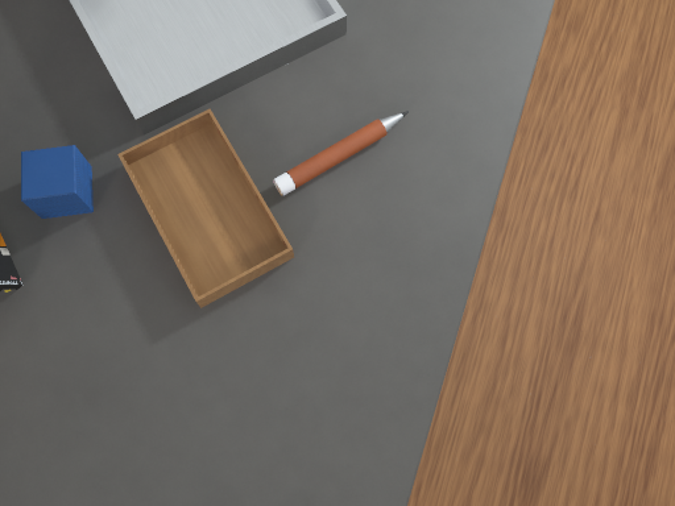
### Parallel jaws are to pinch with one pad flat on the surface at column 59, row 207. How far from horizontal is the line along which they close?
roughly 0 deg

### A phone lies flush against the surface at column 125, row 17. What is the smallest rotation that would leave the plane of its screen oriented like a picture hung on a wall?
roughly 90 deg

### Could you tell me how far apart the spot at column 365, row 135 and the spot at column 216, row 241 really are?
roughly 17.3 centimetres

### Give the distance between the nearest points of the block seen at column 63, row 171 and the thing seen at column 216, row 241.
roughly 3.1 centimetres

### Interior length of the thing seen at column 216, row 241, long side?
roughly 15.7 centimetres

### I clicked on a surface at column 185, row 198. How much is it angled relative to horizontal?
roughly 0 deg

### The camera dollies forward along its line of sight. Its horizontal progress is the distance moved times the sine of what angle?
roughly 18 deg

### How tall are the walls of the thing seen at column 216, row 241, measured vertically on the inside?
roughly 2.1 centimetres

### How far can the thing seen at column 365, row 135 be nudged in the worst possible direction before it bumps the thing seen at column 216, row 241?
roughly 1.8 centimetres

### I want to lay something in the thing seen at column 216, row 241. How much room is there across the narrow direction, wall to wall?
roughly 9.0 centimetres

